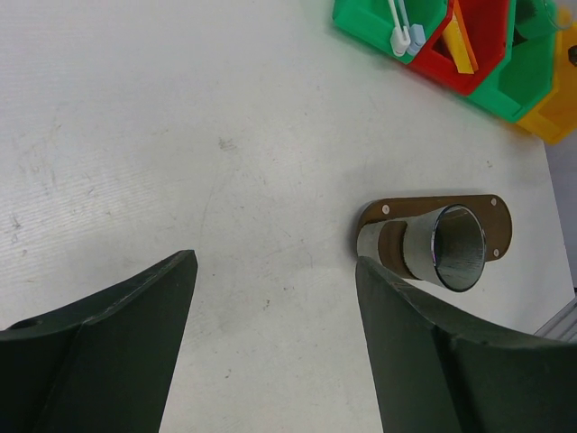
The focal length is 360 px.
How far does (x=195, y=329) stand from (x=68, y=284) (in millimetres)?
119

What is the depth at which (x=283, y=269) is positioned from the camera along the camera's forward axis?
1.287 ft

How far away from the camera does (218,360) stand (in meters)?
0.354

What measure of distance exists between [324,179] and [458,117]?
278 millimetres

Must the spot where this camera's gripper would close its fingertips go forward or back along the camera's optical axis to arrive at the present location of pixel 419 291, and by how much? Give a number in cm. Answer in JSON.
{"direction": "back", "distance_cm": 5.0}

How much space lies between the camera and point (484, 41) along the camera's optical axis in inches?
19.43

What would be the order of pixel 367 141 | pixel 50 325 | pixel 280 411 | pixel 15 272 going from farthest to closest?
pixel 367 141 > pixel 280 411 > pixel 15 272 > pixel 50 325

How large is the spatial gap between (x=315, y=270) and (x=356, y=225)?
0.264ft

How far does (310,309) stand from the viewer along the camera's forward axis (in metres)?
0.407

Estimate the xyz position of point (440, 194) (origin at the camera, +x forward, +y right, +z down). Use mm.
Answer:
(521, 227, -38)

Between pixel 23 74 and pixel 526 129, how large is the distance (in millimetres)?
690

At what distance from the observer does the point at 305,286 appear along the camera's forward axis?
40.5 cm

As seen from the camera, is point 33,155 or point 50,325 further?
point 33,155

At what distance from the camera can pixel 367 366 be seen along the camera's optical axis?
0.444 metres

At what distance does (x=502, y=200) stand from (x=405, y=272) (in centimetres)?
30.3

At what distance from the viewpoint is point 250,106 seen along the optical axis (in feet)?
1.250

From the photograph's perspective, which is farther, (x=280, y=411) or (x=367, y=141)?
(x=367, y=141)

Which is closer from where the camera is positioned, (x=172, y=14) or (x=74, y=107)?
(x=74, y=107)

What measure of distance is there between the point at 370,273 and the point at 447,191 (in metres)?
0.458

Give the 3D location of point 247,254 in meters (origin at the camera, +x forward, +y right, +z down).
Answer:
(0.373, -0.041, 0.036)

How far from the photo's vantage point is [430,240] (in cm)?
30.8

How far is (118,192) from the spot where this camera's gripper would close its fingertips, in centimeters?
22.6

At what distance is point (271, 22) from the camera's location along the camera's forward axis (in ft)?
1.303

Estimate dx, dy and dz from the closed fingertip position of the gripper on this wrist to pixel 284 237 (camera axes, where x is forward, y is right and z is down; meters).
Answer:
(0.245, 0.002, 0.002)

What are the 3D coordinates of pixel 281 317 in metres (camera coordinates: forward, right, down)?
(0.390, -0.005, 0.107)

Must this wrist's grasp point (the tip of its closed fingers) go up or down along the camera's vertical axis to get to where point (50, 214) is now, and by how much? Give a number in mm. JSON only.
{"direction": "up", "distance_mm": 22}

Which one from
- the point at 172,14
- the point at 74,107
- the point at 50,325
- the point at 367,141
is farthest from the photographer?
the point at 367,141
